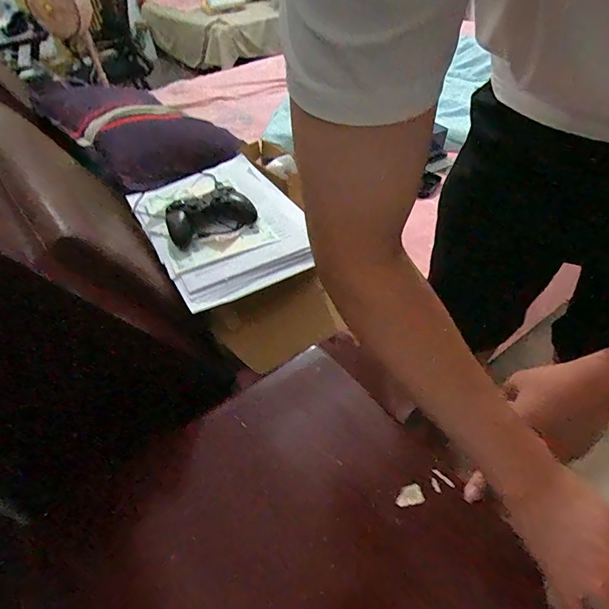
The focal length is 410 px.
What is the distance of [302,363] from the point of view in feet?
2.028

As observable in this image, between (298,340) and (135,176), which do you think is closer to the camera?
(298,340)

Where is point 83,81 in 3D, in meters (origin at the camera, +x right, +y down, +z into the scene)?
(-1.125, -1.133, 2.059)

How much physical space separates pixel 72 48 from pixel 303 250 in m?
2.289

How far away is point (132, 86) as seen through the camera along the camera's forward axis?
8.090ft

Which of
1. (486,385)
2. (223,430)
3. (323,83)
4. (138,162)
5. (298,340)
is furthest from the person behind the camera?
(138,162)

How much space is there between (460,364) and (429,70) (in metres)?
0.346

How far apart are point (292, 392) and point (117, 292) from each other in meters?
0.283

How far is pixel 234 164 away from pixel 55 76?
1.395 m

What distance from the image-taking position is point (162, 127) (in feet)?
3.595

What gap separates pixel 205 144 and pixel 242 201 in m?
0.663

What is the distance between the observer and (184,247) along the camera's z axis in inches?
25.95

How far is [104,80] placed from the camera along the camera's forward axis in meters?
2.179

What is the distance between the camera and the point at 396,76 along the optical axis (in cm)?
22.6

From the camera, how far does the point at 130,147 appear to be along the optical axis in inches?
38.89

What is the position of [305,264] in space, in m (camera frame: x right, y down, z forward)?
(0.002, -0.063, 0.652)

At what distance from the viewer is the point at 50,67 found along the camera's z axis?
1.729 metres

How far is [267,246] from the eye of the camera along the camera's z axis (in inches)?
26.34

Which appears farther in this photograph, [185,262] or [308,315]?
[308,315]

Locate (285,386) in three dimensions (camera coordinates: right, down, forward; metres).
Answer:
(-0.028, 0.121, 0.596)

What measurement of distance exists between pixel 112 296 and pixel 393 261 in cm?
40.3

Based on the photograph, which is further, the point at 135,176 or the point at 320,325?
the point at 135,176

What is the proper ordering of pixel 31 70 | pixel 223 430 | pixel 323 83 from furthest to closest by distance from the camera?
1. pixel 31 70
2. pixel 223 430
3. pixel 323 83
